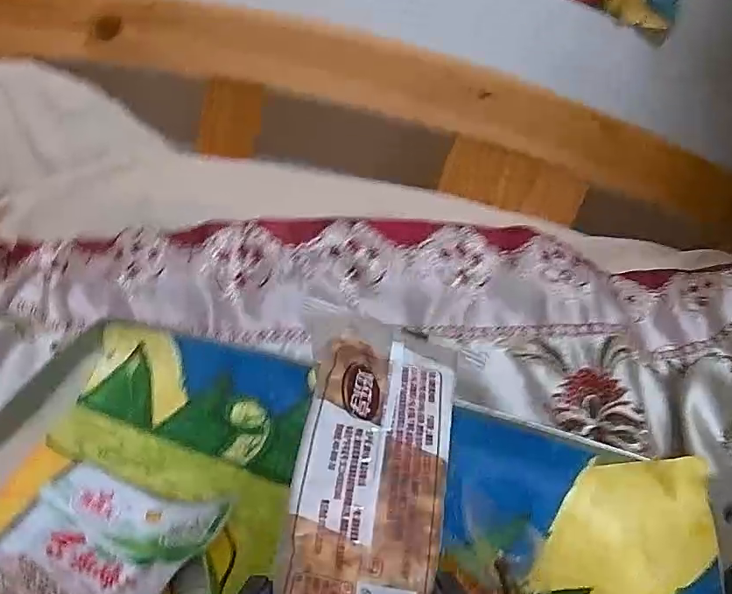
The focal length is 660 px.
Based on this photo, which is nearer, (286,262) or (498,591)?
(498,591)

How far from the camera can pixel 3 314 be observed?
345mm

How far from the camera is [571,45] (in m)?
0.523

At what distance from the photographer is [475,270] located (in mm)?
421

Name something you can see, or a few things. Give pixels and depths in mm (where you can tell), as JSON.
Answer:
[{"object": "wooden bed rail", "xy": [346, 64], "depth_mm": 466}, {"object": "clear-wrapped brown biscuit packet", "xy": [368, 519]}]

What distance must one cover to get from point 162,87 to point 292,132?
0.105 metres

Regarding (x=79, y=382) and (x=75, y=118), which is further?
(x=75, y=118)

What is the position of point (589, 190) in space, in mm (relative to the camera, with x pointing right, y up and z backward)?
(184, 95, -517)

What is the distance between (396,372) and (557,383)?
0.242 meters

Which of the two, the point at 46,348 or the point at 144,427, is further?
the point at 46,348

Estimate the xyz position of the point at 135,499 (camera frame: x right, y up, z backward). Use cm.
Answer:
(-10.3, -8.6, -26.4)

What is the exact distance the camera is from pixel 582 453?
321 millimetres

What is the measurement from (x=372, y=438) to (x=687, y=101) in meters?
0.543

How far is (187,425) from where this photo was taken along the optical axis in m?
0.316

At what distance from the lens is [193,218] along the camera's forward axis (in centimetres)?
41.2

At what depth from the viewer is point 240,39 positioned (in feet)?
1.483

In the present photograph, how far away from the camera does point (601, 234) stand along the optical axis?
0.532 m

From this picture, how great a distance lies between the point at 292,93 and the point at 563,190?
227 millimetres
